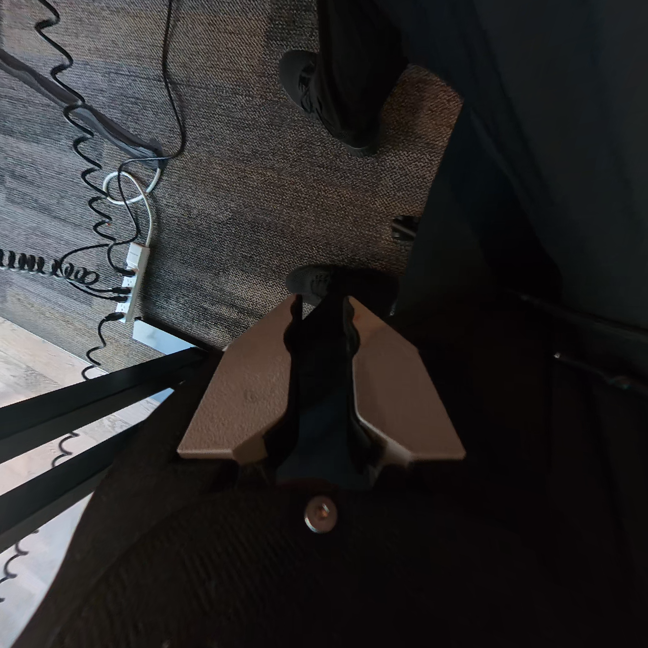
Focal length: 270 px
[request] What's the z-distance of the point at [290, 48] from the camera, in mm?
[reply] Looks like 648 mm.
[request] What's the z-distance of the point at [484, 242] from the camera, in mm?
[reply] Looks like 164 mm.
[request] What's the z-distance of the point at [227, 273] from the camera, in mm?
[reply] Looks like 804 mm.
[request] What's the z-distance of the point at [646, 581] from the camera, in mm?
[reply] Looks like 93 mm.
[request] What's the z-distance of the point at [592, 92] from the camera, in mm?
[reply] Looks like 88 mm.
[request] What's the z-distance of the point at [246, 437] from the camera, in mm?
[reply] Looks like 67 mm.
